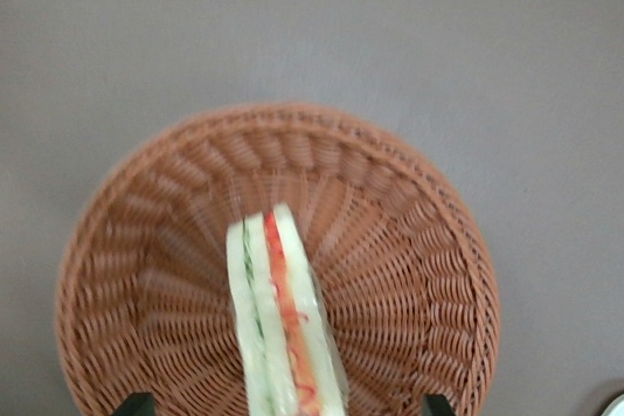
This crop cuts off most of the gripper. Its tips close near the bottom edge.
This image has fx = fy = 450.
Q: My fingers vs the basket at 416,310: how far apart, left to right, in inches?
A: Right 3.2 inches.
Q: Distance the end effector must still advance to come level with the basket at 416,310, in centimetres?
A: About 17.1 centimetres.
